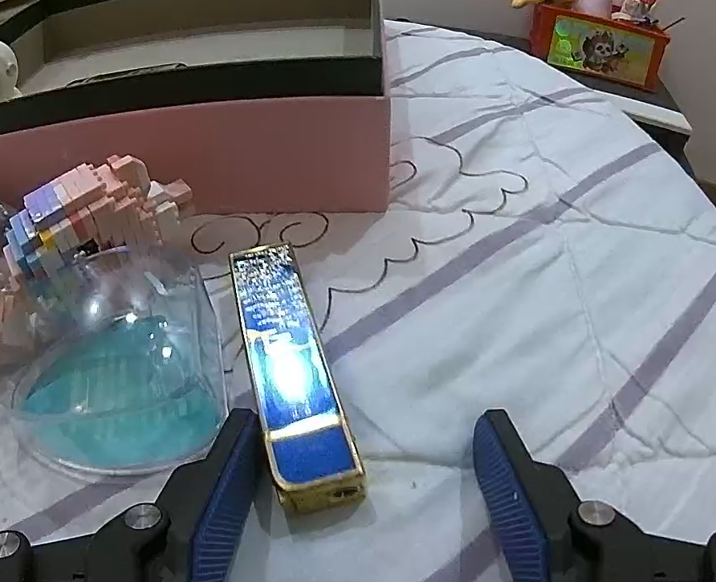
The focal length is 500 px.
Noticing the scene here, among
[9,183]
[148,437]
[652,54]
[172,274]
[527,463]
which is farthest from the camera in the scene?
[652,54]

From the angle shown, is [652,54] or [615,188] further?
[652,54]

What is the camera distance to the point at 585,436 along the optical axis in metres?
0.118

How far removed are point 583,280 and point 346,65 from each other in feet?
0.343

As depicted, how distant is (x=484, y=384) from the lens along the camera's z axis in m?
0.131

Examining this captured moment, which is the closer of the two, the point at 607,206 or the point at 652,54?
the point at 607,206

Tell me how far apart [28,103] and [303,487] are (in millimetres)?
163

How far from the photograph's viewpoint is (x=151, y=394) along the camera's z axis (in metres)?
0.124

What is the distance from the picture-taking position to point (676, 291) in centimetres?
15.1

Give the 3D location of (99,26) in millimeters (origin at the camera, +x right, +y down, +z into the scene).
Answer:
(-211, -216, 322)

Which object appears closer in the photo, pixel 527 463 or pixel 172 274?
pixel 527 463

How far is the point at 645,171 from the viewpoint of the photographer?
202mm

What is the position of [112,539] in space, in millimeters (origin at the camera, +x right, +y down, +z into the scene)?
(-39, 39, 65)

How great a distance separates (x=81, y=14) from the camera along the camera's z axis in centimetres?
31.3

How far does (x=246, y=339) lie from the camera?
132 mm

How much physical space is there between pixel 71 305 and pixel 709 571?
6.50 inches

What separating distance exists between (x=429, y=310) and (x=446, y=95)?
0.144 m

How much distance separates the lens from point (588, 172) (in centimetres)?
19.7

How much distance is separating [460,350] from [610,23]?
1149 mm

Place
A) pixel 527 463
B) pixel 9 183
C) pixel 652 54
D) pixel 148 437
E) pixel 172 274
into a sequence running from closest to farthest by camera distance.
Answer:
1. pixel 527 463
2. pixel 148 437
3. pixel 172 274
4. pixel 9 183
5. pixel 652 54

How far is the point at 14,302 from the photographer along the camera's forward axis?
0.122 meters

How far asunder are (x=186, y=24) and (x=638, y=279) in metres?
0.356

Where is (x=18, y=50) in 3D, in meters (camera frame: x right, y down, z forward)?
(-0.266, -0.189, 0.286)
